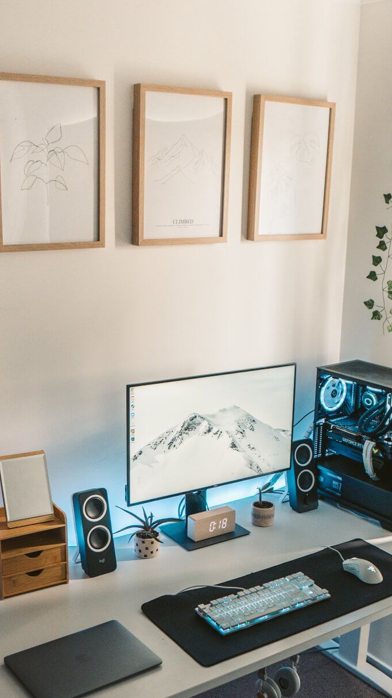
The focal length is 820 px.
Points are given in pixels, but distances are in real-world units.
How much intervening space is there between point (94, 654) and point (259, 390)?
990 millimetres

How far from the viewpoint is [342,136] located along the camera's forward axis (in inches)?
109

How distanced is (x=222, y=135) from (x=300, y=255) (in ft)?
1.67

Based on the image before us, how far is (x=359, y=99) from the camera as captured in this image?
2.75 m

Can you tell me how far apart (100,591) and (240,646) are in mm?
420

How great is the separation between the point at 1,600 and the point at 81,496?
325 mm

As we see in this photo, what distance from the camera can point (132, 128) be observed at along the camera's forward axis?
7.41 ft

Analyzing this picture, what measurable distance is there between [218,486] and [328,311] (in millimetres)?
770

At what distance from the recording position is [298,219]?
8.72ft

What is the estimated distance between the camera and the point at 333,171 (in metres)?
2.76

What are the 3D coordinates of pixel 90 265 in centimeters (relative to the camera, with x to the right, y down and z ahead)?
(-29, -22, 225)

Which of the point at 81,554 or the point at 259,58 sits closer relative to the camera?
the point at 81,554

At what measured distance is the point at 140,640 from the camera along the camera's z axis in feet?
5.92

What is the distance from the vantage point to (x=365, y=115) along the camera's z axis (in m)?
2.74

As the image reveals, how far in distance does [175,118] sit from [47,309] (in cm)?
64

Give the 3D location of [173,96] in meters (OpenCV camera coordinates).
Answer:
(-0.06, -0.69, 2.30)

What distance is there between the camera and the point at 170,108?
7.54 feet

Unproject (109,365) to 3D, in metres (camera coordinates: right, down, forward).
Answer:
(-0.25, 0.05, 2.34)

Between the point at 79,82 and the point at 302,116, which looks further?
the point at 302,116

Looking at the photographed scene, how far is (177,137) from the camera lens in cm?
233

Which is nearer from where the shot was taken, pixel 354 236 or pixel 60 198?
pixel 60 198
